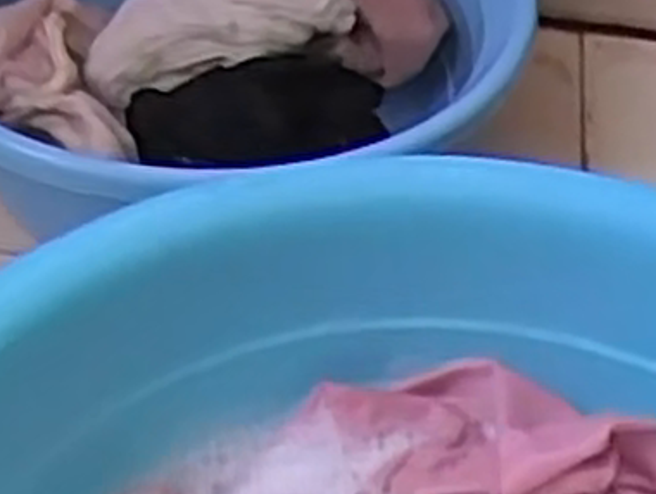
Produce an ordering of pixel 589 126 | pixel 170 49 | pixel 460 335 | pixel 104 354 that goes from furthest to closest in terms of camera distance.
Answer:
pixel 589 126 > pixel 170 49 > pixel 460 335 > pixel 104 354

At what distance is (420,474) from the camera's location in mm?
511

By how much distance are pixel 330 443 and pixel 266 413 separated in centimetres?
3.2

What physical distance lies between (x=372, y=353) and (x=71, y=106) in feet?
0.732

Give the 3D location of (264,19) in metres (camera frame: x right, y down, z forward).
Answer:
(-0.033, -0.119, 0.696)

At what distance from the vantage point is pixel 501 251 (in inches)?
20.63

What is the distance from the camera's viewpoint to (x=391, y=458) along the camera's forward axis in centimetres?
52.3

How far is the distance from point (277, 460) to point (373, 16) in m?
0.301

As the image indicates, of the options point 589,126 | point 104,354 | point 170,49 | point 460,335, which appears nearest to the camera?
point 104,354

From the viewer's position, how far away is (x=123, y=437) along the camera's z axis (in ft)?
1.671

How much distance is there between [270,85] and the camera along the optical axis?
25.89 inches

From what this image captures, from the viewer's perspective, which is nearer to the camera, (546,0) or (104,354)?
(104,354)

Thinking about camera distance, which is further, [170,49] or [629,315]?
[170,49]

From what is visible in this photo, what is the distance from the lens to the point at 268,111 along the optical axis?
0.654 metres

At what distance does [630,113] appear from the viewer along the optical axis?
82.1 centimetres

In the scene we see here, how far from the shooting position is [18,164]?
0.585 m

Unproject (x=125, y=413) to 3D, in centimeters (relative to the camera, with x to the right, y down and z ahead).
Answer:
(-7.6, 6.2, 50.4)

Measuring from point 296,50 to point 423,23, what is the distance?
0.075m

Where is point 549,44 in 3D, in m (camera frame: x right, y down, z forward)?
(0.144, -0.132, 0.866)

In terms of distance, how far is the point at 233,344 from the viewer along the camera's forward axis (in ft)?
1.687

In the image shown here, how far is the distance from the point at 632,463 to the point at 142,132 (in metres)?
0.287

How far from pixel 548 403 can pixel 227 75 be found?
0.794 ft

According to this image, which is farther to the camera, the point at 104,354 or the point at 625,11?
the point at 625,11
